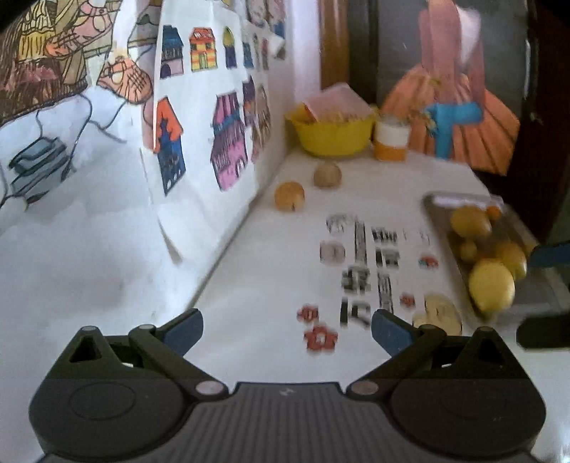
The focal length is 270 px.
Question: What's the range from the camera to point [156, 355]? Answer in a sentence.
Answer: Looking through the camera, point [156, 355] is about 7.1cm away.

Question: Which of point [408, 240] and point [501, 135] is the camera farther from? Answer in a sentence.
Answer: Between point [501, 135] and point [408, 240], the one that lies farther from the camera is point [501, 135].

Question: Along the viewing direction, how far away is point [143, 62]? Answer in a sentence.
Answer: The camera is separated from point [143, 62] by 13.5cm.

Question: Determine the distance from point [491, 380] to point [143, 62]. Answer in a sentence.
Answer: The distance of point [491, 380] from point [143, 62] is about 24.7cm.

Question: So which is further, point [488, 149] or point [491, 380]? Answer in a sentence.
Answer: When point [488, 149] and point [491, 380] are compared by camera distance, the farther is point [488, 149].

